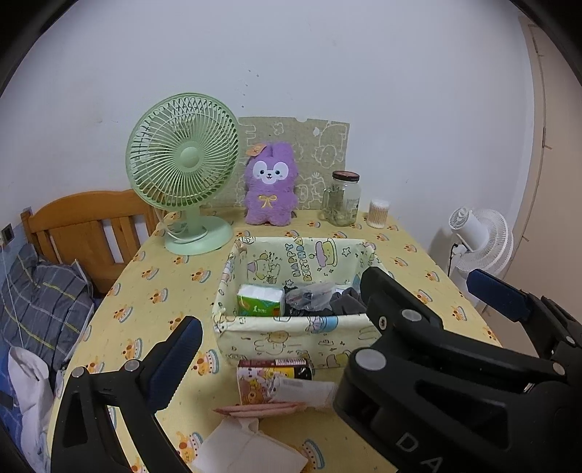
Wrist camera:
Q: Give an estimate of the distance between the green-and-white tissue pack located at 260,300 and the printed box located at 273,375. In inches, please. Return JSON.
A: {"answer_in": 3.2}
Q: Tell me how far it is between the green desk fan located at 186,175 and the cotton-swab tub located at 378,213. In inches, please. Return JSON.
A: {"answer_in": 19.1}
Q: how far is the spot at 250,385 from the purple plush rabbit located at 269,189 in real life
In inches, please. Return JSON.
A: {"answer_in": 17.7}
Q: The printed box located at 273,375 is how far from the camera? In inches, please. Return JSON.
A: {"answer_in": 7.8}
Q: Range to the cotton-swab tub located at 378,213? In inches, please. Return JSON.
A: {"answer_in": 22.8}
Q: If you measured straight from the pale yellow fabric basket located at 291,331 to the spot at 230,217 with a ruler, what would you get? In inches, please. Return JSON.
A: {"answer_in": 18.7}
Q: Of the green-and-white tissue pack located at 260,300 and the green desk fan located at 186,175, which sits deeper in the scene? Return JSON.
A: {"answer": "green desk fan"}
